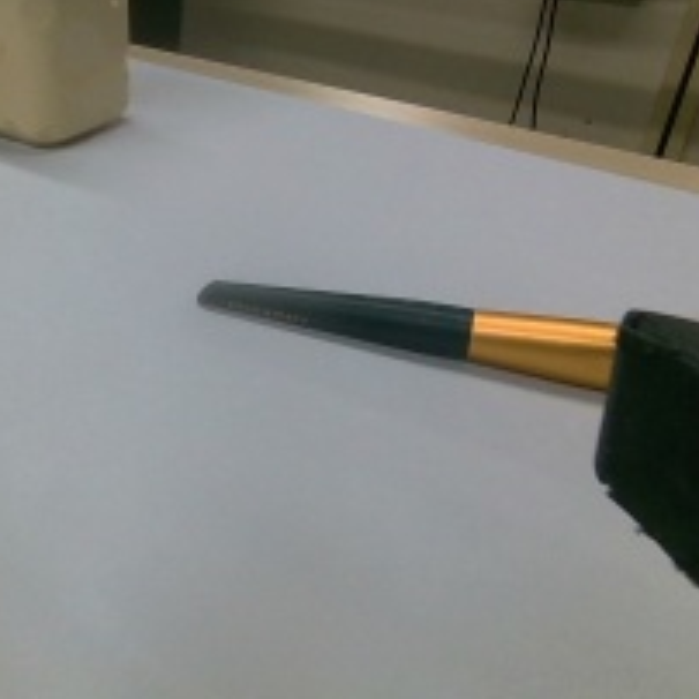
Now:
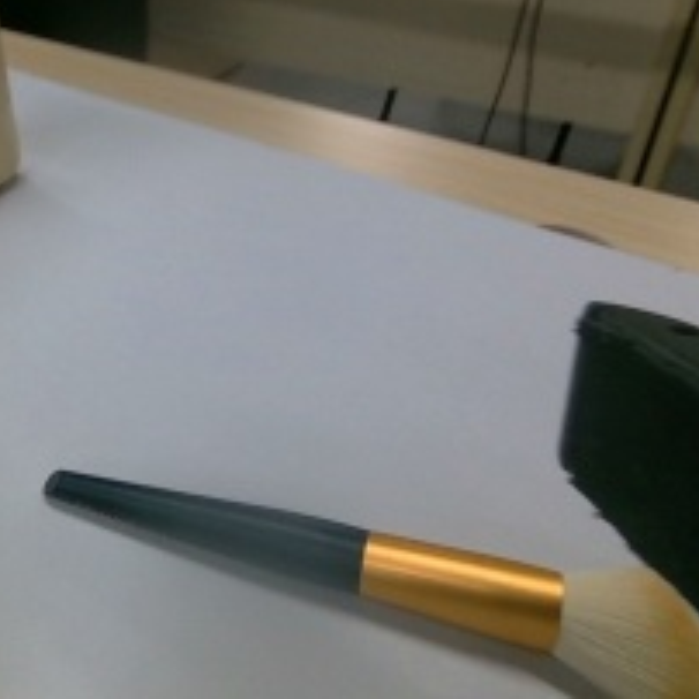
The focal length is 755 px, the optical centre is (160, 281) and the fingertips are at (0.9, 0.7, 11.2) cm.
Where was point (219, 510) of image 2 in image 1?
[347, 300]
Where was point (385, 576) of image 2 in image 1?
[493, 337]
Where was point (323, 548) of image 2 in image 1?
[436, 320]
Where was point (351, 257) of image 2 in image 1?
[420, 175]
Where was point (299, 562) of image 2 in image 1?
[416, 330]
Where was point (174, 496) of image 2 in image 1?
[309, 293]
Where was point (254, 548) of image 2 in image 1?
[377, 325]
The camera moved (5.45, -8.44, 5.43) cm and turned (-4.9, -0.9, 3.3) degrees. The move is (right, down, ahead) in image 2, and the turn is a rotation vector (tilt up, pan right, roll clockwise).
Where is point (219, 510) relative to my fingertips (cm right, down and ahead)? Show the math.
Same point in image 1: (347, 300)
Lens distortion: small
With the camera's turn undone = (347, 300) rotated by (4.9, 0.9, -3.3) degrees = (359, 224)
Shift in y = 224 - 510 = -286 px
Pixels from centre = 224 - 281 = -57 px
Depth = (focal length * move down - pixels from centre * move ahead) / shift = (755 * (-8.44) - (-57) * 5.43) / (-286) = (-6372.2 - (-309.51)) / (-286) = -6062.69 / (-286) = 21.2 cm
Right of the camera = (x - centre x) * depth / focal length = (219 - 160) * 21.2 / 755 = 1.7 cm
Down from the camera = (y - centre y) * depth / focal length = (510 - 281) * 21.2 / 755 = 6.4 cm
From the fingertips = (right, down, depth) - fingertips = (1.7, 6.4, 21.2) - (0.9, 0.7, 11.2) = (0.8, 5.7, 10.0) cm
Would the fingertips close on that exact spot? no
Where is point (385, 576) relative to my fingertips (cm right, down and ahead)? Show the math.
Same point in image 1: (493, 337)
Lens distortion: small
With the camera's turn undone = (493, 337) rotated by (4.9, 0.9, -3.3) degrees = (508, 253)
Shift in y = 253 - 576 = -323 px
Pixels from centre = 253 - 281 = -28 px
Depth = (focal length * move down - pixels from centre * move ahead) / shift = (755 * (-8.44) - (-28) * 5.43) / (-323) = (-6372.2 - (-152.04)) / (-323) = -6220.16 / (-323) = 19.3 cm
Right of the camera = (x - centre x) * depth / focal length = (385 - 160) * 19.3 / 755 = 5.8 cm
Down from the camera = (y - centre y) * depth / focal length = (576 - 281) * 19.3 / 755 = 7.5 cm
From the fingertips = (right, down, depth) - fingertips = (5.8, 7.5, 19.3) - (0.9, 0.7, 11.2) = (4.9, 6.8, 8.1) cm
Would the fingertips close on that exact spot? no
